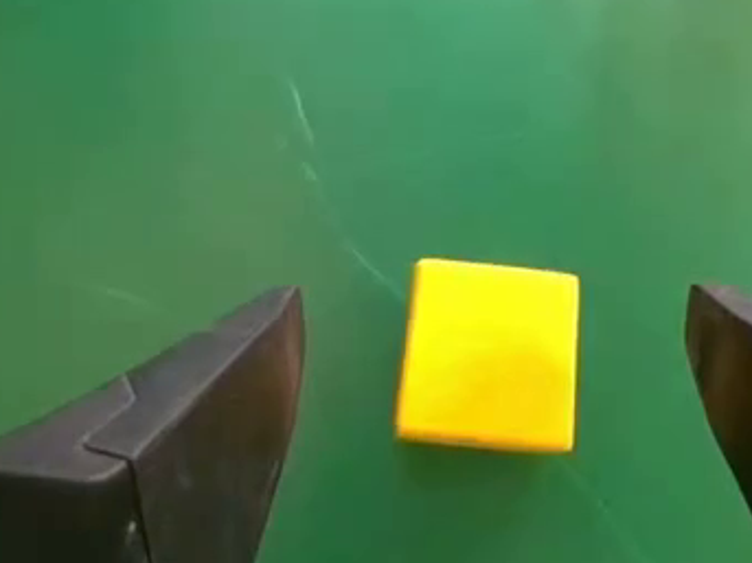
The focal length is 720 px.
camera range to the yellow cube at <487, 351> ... 127 mm
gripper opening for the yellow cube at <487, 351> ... 30 mm
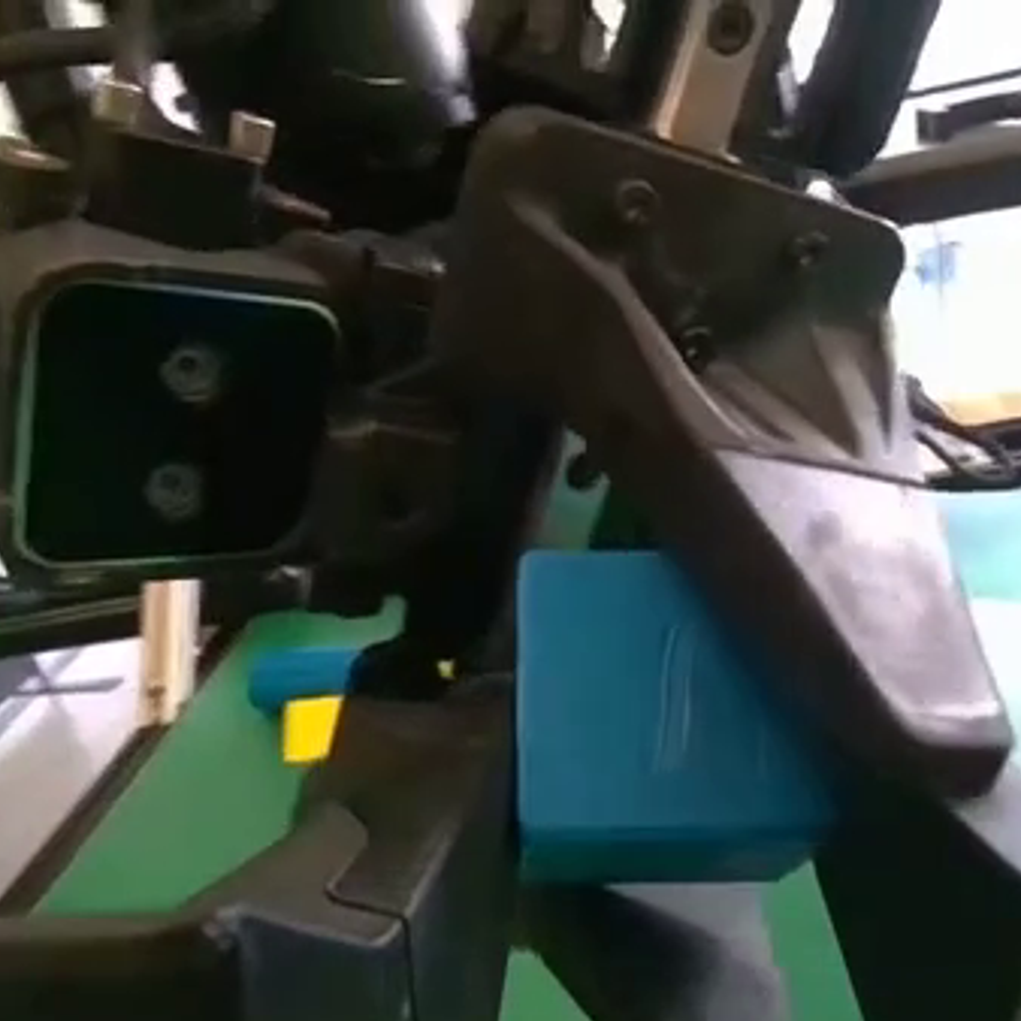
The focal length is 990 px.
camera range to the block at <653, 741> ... 94 mm
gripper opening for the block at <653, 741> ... 26 mm
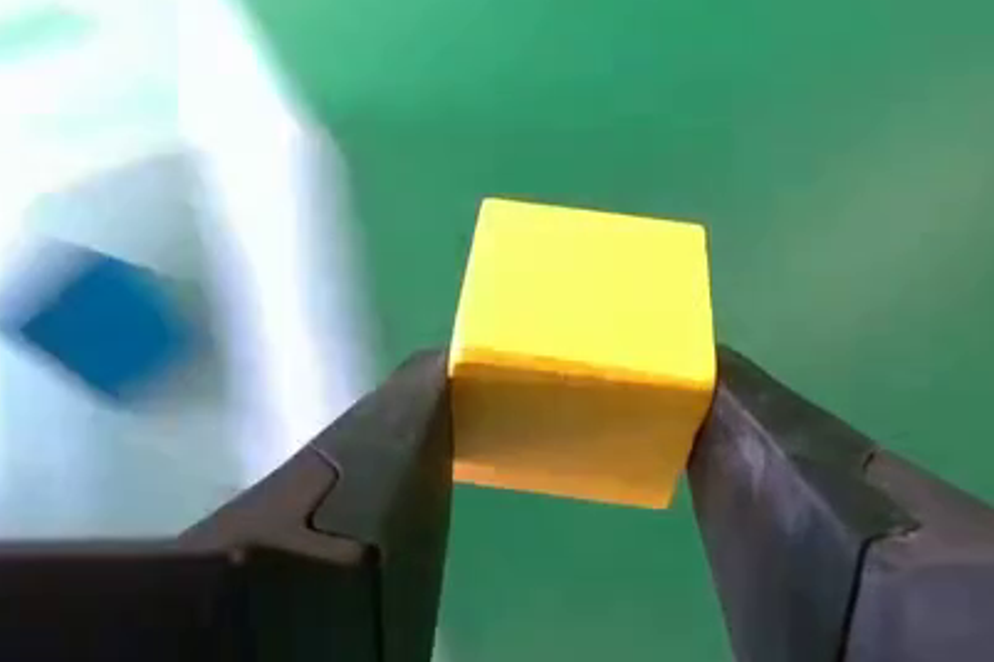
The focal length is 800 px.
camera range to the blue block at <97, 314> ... 218 mm
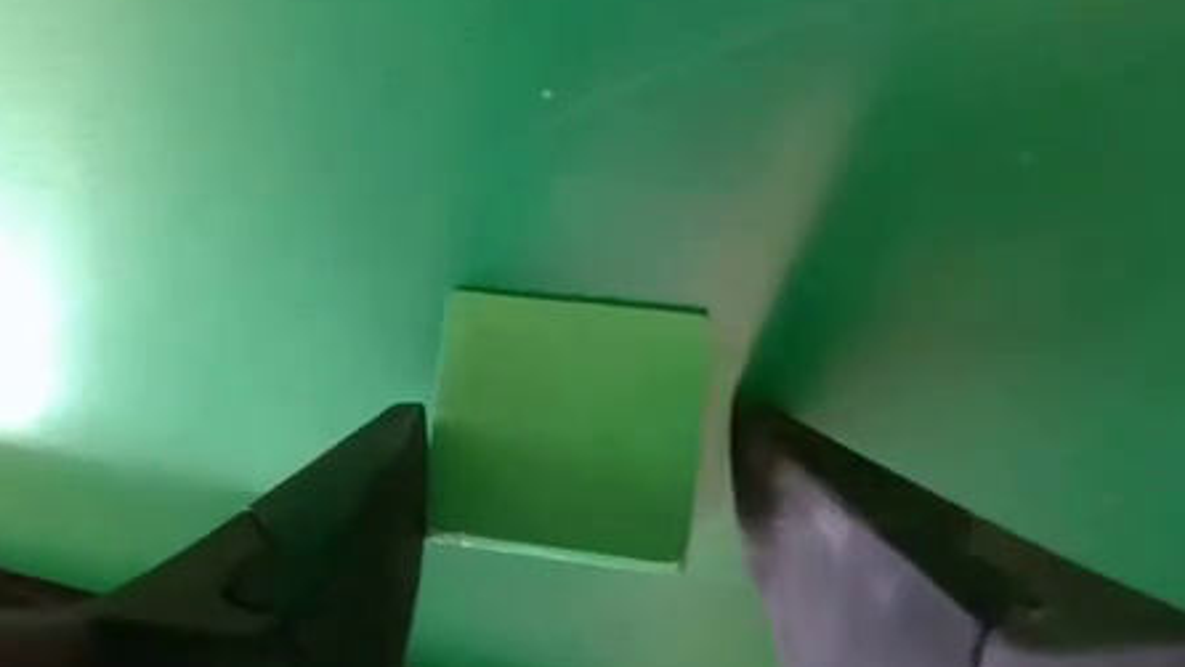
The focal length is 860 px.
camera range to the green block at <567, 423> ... 94 mm
